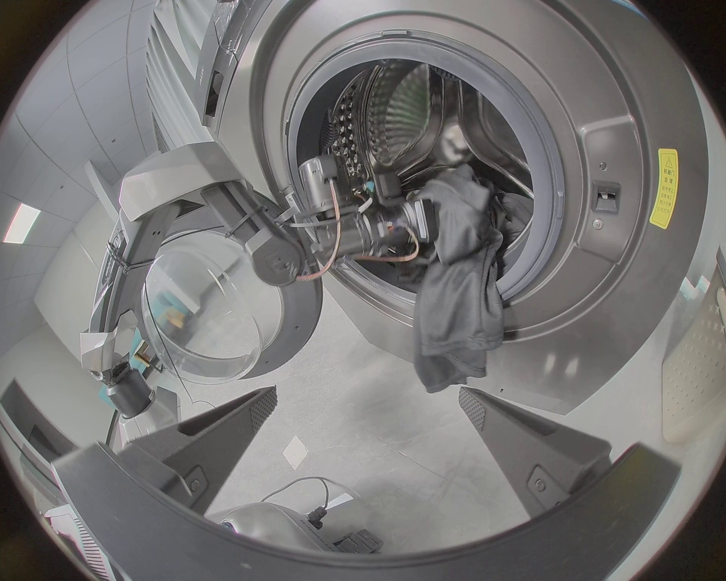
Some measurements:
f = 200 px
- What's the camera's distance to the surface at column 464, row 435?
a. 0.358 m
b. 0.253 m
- a
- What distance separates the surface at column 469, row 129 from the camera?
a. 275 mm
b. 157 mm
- a
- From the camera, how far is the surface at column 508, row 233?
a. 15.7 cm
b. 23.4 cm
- b
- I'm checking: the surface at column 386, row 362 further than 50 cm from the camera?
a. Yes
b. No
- a
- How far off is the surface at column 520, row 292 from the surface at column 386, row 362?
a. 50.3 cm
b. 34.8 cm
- a
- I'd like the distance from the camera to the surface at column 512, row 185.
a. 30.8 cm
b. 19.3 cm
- a
